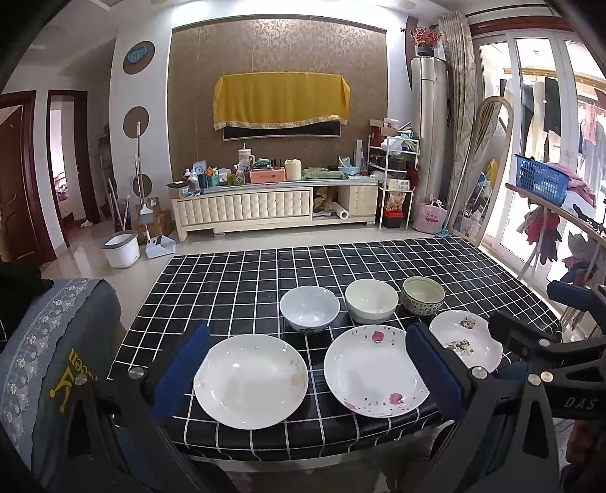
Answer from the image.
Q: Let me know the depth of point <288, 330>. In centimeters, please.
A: ~41.7 cm.
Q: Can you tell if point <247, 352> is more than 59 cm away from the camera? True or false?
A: False.
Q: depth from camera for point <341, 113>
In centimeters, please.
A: ~167.7 cm.
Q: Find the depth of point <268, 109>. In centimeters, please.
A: ~156.6 cm.
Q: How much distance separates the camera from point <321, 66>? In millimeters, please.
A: ~1499 mm.
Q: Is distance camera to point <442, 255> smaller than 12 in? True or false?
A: False.
